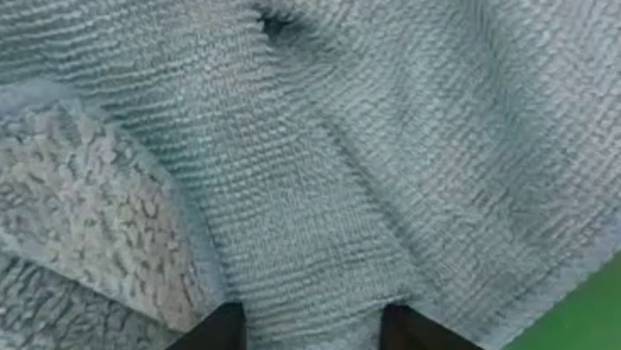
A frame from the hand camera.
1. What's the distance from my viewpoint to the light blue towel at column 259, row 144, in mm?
98
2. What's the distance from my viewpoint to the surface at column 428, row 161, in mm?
103
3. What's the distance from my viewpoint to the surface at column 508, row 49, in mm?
100
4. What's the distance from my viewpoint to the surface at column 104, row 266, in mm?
92
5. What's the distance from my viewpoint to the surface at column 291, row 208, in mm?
100
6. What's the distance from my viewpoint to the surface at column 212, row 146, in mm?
97
